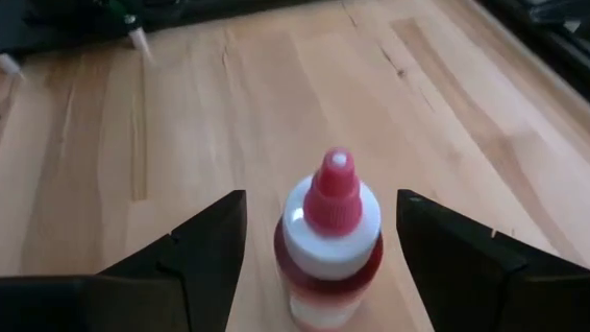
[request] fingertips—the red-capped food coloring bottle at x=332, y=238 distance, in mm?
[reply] The distance separating the red-capped food coloring bottle at x=332, y=238 from the fingertips is 24 millimeters.
